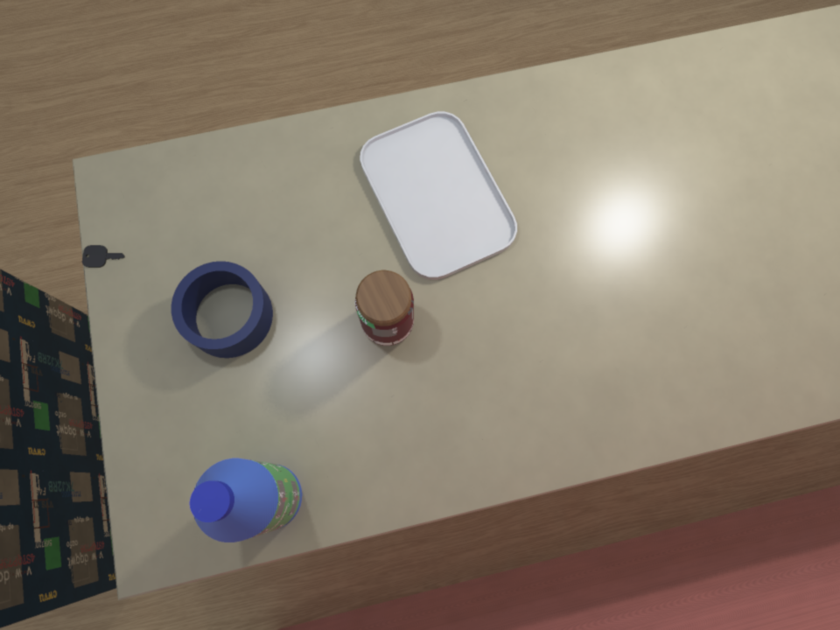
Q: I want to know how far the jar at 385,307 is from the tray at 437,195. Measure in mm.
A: 201
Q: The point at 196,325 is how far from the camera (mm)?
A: 715
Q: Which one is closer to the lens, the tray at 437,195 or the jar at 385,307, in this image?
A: jar
